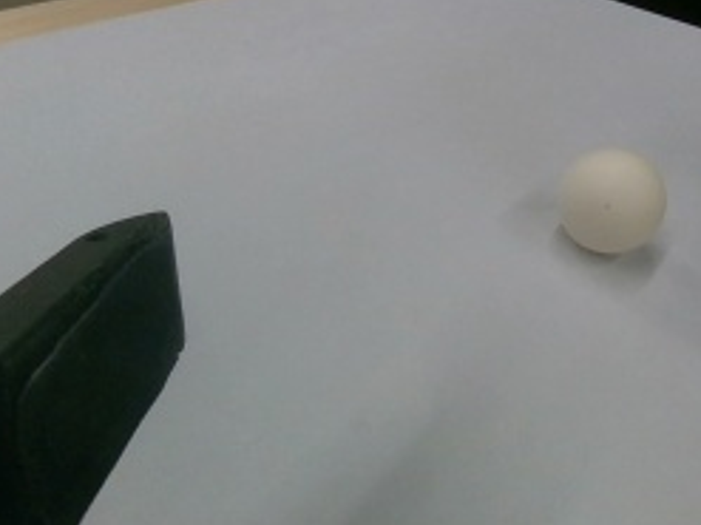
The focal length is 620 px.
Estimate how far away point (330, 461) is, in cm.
16.6
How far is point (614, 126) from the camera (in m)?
0.33
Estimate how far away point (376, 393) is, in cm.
18.4
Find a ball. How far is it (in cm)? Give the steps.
Location: (611, 197)
Endpoints: (560, 201), (665, 201)
Size in pixels = 665 − 560 = 105 px
Physical size ≈ 3.7 cm
Depth = focal length × physical size ÷ size in pixels = 620 × 3.7 ÷ 105 = 21.8 cm
